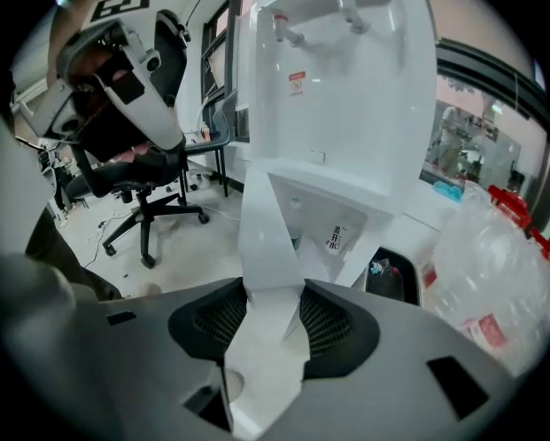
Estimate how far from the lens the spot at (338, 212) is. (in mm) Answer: The camera is 347 mm from the spot at (338, 212).
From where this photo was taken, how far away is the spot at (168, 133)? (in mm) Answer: Roughly 430 mm from the viewpoint.
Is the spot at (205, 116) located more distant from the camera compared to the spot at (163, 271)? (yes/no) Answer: Yes.
